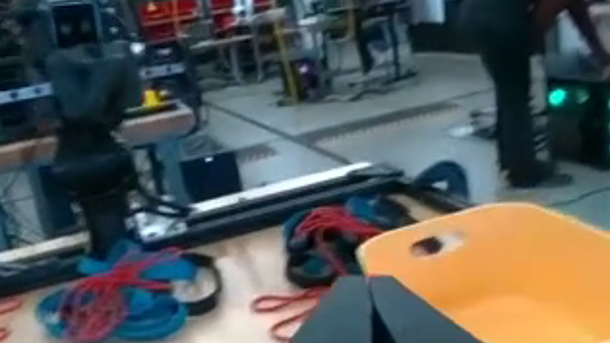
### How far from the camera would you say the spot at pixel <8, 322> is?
around 62.7 cm

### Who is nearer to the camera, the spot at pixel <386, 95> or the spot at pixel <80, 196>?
the spot at pixel <80, 196>

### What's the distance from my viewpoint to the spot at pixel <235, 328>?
around 53.5 cm

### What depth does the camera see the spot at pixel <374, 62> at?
around 556.6 cm

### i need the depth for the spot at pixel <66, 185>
around 68.2 cm

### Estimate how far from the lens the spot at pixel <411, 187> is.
around 78.0 cm

